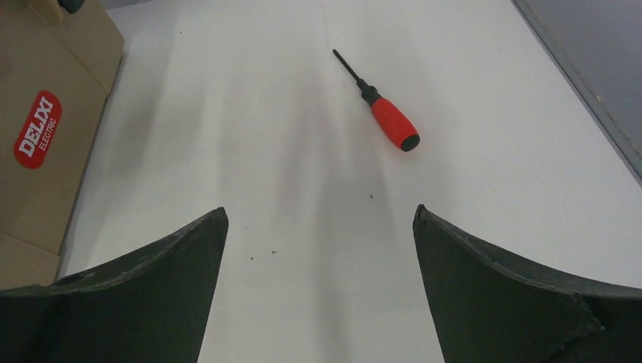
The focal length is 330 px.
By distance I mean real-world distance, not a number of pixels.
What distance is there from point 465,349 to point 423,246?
4.5 centimetres

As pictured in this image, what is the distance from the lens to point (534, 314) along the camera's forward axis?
6.6 centimetres

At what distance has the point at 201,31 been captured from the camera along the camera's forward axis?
432mm

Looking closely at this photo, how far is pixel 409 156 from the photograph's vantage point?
0.936 ft

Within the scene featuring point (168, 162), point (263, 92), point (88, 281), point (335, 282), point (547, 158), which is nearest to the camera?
point (88, 281)

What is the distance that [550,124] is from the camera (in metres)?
0.284

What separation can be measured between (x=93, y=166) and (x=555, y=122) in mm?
440

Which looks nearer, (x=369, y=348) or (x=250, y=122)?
(x=369, y=348)

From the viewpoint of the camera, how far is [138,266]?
0.279 feet

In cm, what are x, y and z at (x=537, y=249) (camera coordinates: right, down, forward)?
(15.2, 4.8, 23.0)

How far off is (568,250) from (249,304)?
0.753 feet

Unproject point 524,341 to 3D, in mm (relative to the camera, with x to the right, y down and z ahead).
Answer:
(43, 34, 70)

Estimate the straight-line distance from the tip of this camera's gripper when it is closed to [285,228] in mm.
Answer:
120

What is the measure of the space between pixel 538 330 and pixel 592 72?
370mm

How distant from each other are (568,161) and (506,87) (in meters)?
0.093

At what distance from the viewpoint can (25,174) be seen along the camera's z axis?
0.249 meters

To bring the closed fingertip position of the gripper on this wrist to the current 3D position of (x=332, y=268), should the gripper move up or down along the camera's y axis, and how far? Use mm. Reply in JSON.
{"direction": "down", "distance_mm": 48}

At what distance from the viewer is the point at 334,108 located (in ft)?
1.072

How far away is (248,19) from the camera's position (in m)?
0.432

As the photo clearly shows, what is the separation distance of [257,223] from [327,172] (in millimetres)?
74

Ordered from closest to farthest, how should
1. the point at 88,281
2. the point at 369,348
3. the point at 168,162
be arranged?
the point at 88,281 → the point at 369,348 → the point at 168,162

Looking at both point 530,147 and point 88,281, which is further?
point 530,147

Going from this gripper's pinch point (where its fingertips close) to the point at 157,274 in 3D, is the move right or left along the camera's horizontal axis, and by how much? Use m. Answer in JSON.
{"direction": "left", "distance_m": 0.043}

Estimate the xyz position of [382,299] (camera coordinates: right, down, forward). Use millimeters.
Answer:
(41, 81, 226)

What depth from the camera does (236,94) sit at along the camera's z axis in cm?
35.7

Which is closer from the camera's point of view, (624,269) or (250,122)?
(624,269)

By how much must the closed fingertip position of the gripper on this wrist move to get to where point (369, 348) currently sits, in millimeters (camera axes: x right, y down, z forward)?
(31, 92, 62)
